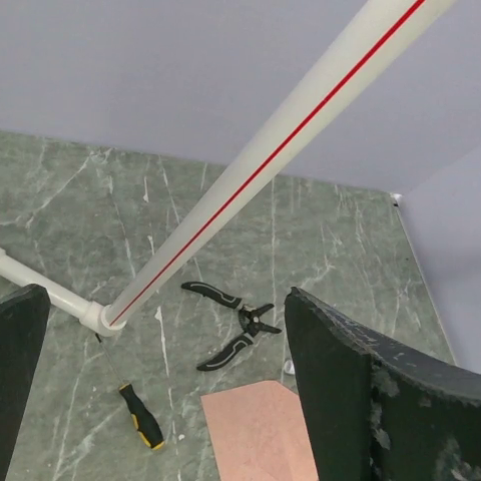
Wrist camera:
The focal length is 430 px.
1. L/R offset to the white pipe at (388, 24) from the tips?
In the left-right direction, the white pipe at (388, 24) is displaced from the claw by 9 cm to the right.
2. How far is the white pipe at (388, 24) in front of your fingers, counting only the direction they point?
The approach depth from the fingertips to the white pipe at (388, 24) is about 9 cm.
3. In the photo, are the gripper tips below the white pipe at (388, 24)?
Yes.
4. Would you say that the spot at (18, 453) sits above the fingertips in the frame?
No.
